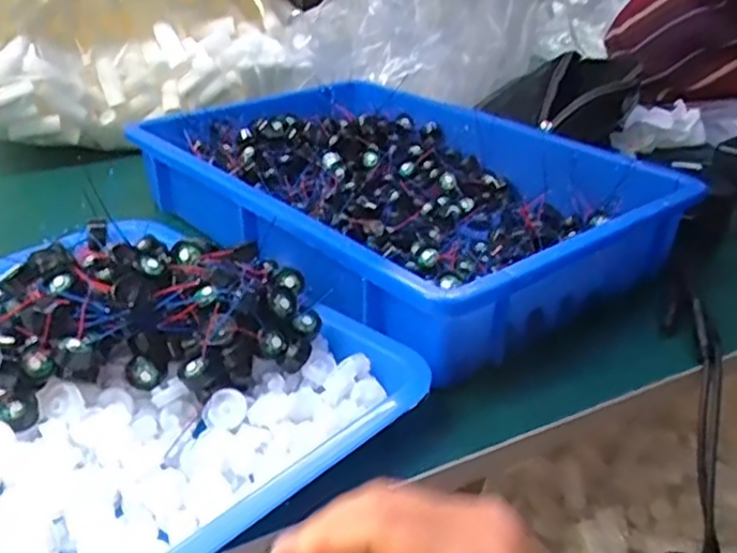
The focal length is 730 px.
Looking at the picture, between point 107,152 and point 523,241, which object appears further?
point 107,152

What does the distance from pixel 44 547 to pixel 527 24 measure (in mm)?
767

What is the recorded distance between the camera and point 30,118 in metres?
0.730

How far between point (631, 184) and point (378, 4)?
1.455ft

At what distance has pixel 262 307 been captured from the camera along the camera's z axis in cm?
41.4

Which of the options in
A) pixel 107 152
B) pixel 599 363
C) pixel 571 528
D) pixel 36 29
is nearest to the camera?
pixel 599 363

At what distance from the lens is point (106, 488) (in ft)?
1.166

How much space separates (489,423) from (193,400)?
0.228m

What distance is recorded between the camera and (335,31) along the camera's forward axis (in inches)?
35.13

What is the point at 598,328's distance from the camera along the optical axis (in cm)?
53.8

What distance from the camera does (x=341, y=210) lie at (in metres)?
0.612

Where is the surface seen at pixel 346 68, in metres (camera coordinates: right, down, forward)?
(-0.024, -0.225, 0.791)

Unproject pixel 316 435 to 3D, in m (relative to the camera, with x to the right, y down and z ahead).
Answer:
(-0.027, 0.084, 0.387)

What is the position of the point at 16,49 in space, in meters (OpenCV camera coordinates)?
(-0.339, -0.218, 0.704)

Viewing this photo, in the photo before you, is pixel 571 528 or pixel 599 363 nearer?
pixel 599 363

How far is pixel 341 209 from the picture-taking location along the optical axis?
24.15 inches

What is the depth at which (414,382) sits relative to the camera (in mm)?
408

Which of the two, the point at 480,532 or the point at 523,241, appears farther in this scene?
the point at 523,241

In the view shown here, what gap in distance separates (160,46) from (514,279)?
0.514m

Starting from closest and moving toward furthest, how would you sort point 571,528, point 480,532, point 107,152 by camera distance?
point 480,532, point 571,528, point 107,152

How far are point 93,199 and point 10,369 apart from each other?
1.703 feet

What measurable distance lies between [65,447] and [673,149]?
659 mm

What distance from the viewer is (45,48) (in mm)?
717
